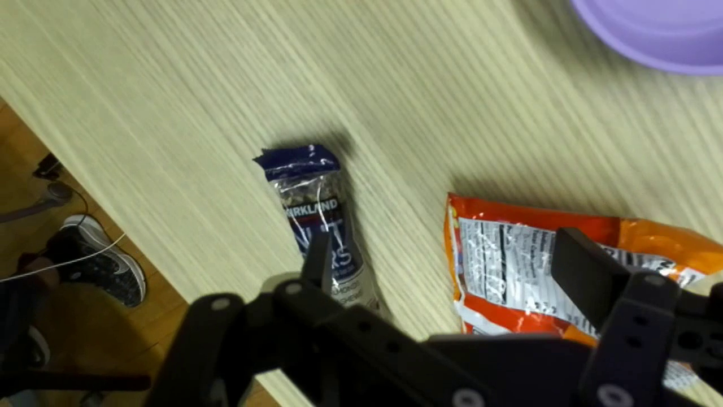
farther one between the black shoe at [104, 260] and the table at [186, 186]:
The black shoe
distance between the black shoe at [104, 260] and pixel [523, 310]:
127.3 centimeters
the table at [186, 186] to the orange bag at [502, 265] straight line:
18.6 centimeters
the orange bag at [502, 265] depth from viewpoint:
19.6 centimeters
